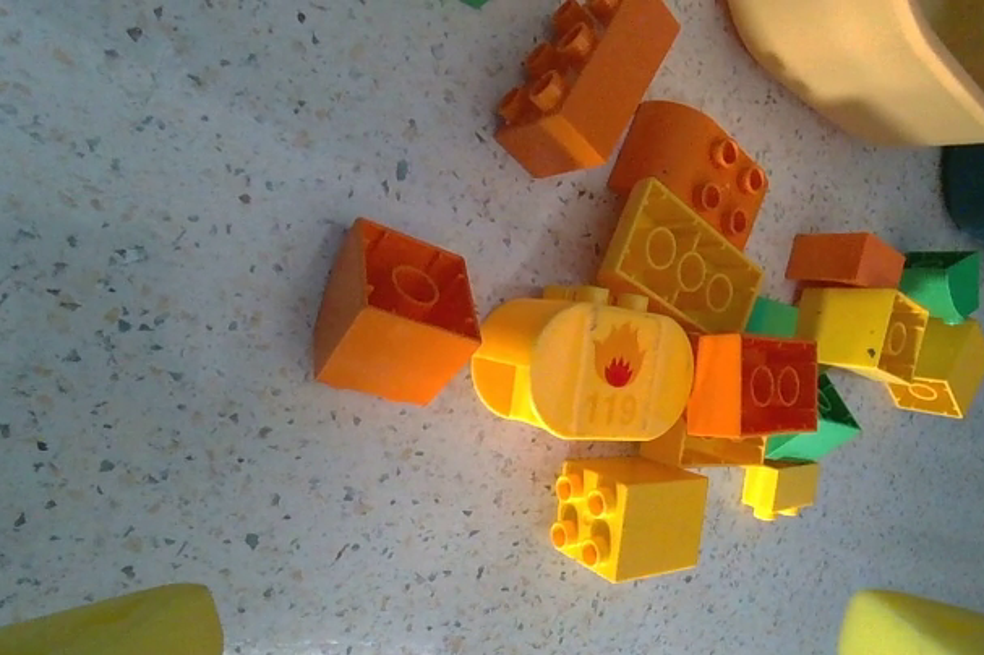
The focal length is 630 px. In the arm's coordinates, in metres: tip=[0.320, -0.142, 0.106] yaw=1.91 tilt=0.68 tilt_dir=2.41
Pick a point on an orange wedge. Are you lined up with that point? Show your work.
Orange wedge: at (397, 308)
Going straight down, the gripper lands at: (324, 467)
Offset right in the image ≈ 0.014 m
Offset up in the image ≈ 0.043 m
Image right, in the arm's axes = (cos(yaw), sin(yaw)) = (cos(1.91), sin(1.91)) = (-0.333, 0.943)
Image up, in the arm's axes = (-sin(yaw), cos(yaw)) = (-0.943, -0.333)
Move = offset right × image right + offset up × image up = 0.014 × (-0.333, 0.943) + 0.043 × (-0.943, -0.333) = (-0.045, -0.001) m
Target = tip + move = (0.320, -0.142) + (-0.045, -0.001) = (0.275, -0.143) m
Length of the move = √((-0.045)² + (-0.001)²) = 0.045 m
Lined up (within 0.02 m)? 0.045 ≥ 0.02, so no
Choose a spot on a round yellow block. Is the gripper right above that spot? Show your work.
Round yellow block: at (608, 373)
Going straight down, the gripper lands at: (324, 467)
Offset right in the image ≈ 0.072 m
Offset up in the image ≈ 0.023 m
Image right, in the arm's axes = (cos(yaw), sin(yaw)) = (cos(1.91), sin(1.91)) = (-0.333, 0.943)
Image up, in the arm's axes = (-sin(yaw), cos(yaw)) = (-0.943, -0.333)
Move = offset right × image right + offset up × image up = 0.072 × (-0.333, 0.943) + 0.023 × (-0.943, -0.333) = (-0.046, 0.060) m
Target = tip + move = (0.320, -0.142) + (-0.046, 0.060) = (0.274, -0.082) m
Length of the move = √((-0.046)² + 0.060²) = 0.076 m
Lined up (within 0.02 m)? 0.076 ≥ 0.02, so no
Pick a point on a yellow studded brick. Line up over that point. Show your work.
Yellow studded brick: at (633, 519)
Going straight down, the gripper lands at: (324, 467)
Offset right in the image ≈ 0.084 m
Offset up in the image ≈ -0.022 m
Image right, in the arm's axes = (cos(yaw), sin(yaw)) = (cos(1.91), sin(1.91)) = (-0.333, 0.943)
Image up, in the arm's axes = (-sin(yaw), cos(yaw)) = (-0.943, -0.333)
Move = offset right × image right + offset up × image up = 0.084 × (-0.333, 0.943) + (-0.022) × (-0.943, -0.333) = (-0.007, 0.087) m
Target = tip + move = (0.320, -0.142) + (-0.007, 0.087) = (0.313, -0.055) m
Length of the move = √((-0.007)² + 0.087²) = 0.087 m
Lined up already (within 0.02 m)? 0.087 ≥ 0.02, so no
